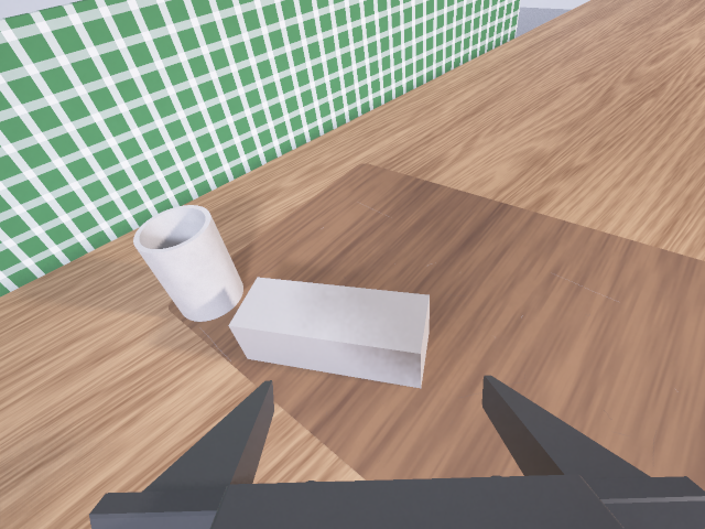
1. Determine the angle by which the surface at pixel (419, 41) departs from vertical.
0 degrees
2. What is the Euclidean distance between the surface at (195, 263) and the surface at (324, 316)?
4.1 inches
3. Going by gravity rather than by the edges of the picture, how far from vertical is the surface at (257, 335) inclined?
1 degree
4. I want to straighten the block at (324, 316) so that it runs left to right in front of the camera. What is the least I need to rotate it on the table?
15 degrees
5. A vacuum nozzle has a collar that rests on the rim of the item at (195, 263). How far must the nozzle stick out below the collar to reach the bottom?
2.7 inches
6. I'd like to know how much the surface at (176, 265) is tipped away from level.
90 degrees
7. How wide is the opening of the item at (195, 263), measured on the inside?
1.9 inches
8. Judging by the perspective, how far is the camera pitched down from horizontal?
43 degrees
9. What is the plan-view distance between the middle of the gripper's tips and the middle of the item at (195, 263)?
8.5 inches
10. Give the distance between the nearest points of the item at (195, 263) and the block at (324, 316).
1.3 inches
